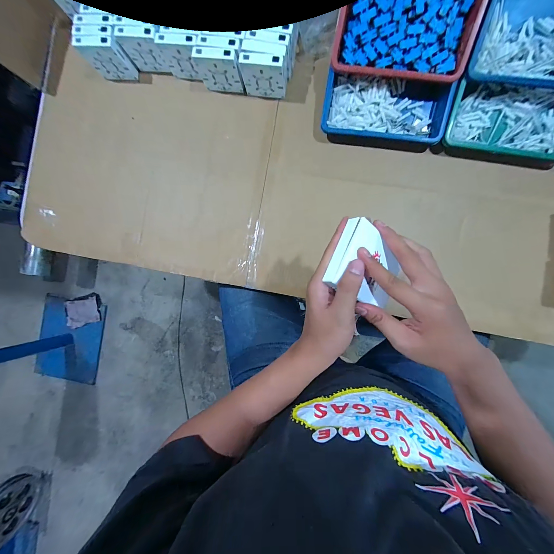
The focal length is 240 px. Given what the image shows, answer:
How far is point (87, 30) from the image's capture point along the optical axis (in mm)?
507

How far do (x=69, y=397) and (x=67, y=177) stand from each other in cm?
135.5

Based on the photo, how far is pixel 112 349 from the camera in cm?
134.6

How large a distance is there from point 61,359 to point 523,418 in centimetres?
184.0

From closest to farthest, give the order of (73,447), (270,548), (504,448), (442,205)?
(270,548) → (504,448) → (442,205) → (73,447)

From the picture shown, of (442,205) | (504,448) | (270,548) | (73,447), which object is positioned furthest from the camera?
(73,447)

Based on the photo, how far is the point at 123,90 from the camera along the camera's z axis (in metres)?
0.591

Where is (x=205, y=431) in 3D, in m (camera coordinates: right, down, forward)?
(-0.092, 0.198, 0.313)

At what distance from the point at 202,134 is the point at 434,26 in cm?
48.5

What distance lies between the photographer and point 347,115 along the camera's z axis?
50.5 cm

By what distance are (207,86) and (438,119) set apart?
1.635 feet

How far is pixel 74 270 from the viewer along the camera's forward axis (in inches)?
54.28

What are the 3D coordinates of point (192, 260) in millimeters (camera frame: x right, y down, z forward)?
(-199, -40, 575)

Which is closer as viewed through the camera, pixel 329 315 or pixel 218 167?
pixel 329 315

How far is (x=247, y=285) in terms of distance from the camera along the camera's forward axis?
547 millimetres

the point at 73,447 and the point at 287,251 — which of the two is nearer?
the point at 287,251

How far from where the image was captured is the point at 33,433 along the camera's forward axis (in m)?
1.399

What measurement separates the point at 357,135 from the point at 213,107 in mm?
336

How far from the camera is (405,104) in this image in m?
0.496

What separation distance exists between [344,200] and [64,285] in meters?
1.596

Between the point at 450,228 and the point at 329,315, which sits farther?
the point at 450,228

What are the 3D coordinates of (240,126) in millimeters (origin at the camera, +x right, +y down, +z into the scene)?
(-84, -346, 559)

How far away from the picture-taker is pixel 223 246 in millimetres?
566
